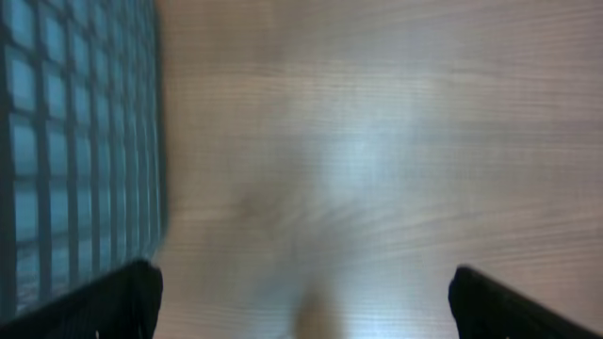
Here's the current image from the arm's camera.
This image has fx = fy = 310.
Q1. Could you estimate how far the surface at [218, 202] is from the camera, in cm?
A1. 38.0 cm

Q2. What is the depth value of the surface at [481, 238], in cm?
A2. 35.8 cm

Q3. Does the surface at [549, 21] sit beyond the 20 cm mark from the camera?
A3. yes

Q4. From where this photo was taken, how far away is the surface at [529, 82], in cm?
A4. 35.6 cm

Q5. Less than 72 cm from the camera: is that where the surface at [395, 203] is?
A5. yes

